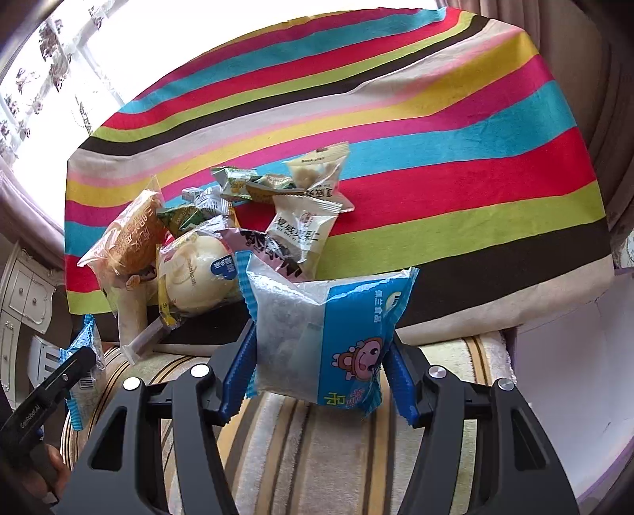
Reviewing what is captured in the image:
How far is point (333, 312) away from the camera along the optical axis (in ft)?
0.299

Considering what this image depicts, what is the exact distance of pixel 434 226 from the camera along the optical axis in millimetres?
193

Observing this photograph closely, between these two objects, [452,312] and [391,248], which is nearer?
[452,312]

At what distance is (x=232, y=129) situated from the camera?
0.367 meters

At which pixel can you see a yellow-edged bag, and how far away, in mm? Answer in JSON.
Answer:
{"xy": [194, 273], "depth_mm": 184}

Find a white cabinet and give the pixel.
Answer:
[23, 301]

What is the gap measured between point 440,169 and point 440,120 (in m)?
0.111

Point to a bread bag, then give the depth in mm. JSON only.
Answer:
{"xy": [131, 234], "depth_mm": 185}

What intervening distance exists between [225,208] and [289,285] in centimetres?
18.0

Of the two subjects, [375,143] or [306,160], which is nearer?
[306,160]

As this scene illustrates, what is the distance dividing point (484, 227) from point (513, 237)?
3.2 cm

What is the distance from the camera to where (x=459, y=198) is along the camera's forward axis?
7.88 inches

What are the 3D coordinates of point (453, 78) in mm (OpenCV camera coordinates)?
(192, -264, 231)

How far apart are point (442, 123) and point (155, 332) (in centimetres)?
42.3

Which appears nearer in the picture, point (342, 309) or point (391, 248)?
point (342, 309)

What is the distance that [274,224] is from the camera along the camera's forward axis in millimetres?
196

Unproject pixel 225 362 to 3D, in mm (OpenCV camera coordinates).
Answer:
(-35, 37, 82)

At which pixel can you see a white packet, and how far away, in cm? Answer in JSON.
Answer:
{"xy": [304, 230], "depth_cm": 19.2}

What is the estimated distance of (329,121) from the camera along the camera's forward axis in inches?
12.38

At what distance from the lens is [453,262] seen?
174mm

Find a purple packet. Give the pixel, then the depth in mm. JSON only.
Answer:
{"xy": [266, 252], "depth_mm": 168}

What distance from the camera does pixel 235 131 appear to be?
363 mm

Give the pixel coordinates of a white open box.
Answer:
[569, 381]
